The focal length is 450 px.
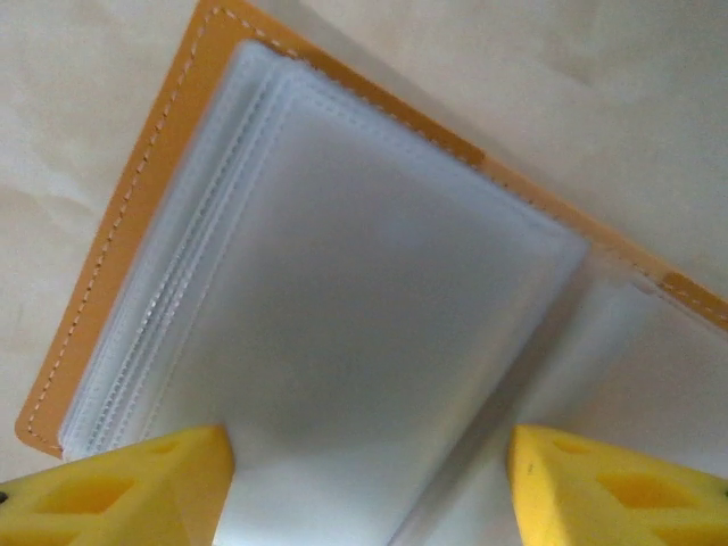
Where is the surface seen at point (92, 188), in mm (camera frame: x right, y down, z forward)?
(-58, -19, 95)

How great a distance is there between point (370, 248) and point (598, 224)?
0.158 ft

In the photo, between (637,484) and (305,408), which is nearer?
(637,484)

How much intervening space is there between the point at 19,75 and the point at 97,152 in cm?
2.1

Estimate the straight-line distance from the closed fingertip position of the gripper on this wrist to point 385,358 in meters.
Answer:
0.019

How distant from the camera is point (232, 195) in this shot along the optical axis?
9.0 cm

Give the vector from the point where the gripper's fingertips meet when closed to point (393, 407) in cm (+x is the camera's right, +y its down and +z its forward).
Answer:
(0.5, -0.8, 0.2)

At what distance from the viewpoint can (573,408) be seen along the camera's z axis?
0.100 meters

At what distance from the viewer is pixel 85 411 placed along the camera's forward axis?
0.102m

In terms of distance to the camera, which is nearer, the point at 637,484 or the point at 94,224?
the point at 637,484

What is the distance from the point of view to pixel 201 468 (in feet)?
0.268

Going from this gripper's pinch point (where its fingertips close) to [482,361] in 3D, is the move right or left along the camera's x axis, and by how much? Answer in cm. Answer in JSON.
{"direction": "right", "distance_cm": 2.4}

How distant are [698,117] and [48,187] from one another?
136 mm

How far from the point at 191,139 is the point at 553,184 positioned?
7.5 cm

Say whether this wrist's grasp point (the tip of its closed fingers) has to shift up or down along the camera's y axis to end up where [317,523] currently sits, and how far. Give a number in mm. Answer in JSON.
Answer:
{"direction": "down", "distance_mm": 20}

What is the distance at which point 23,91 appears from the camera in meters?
0.092

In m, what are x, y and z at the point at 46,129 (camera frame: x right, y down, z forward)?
(-0.067, -0.031, 0.093)

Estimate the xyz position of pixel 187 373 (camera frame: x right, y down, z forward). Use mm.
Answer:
(-39, 21, 98)

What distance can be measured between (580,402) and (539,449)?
0.028 metres

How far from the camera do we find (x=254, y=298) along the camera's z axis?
93mm

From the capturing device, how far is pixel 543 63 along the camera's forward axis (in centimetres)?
8.8

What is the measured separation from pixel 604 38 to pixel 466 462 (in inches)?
3.62

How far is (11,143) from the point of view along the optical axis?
94mm

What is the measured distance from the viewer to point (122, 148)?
0.306ft

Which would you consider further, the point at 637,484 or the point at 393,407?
the point at 393,407
